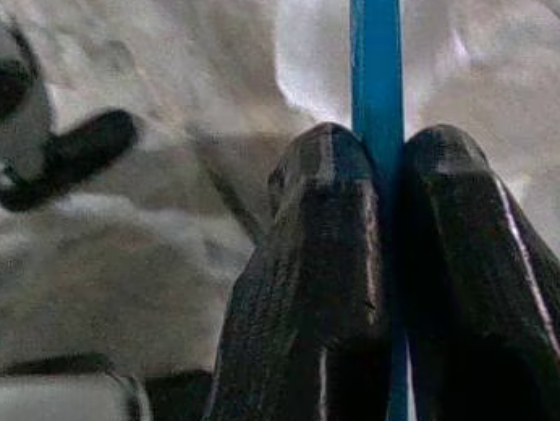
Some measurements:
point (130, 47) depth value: 822 mm.
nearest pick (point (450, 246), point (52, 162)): Point (450, 246).
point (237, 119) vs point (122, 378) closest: Point (122, 378).
